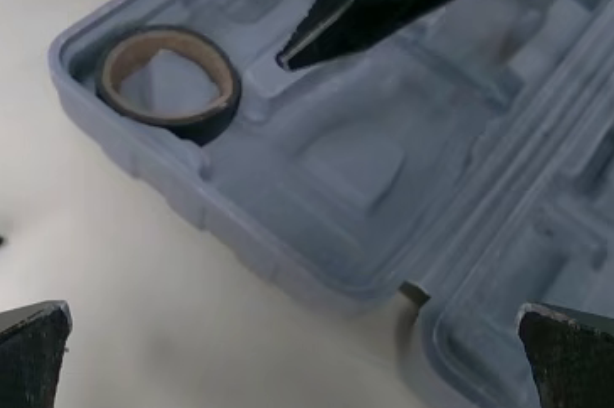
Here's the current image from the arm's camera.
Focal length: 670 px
Estimate how far from the lens the case @ (545, 144) is. (Unit: millimetres) 209
For the black tape roll, is its width over 24 millimetres? yep
The case @ (545, 144) and the black tape roll @ (201, 127): distance (millimetres)? 110
At what distance from the camera does the black tape roll appear (millimetres)? 189
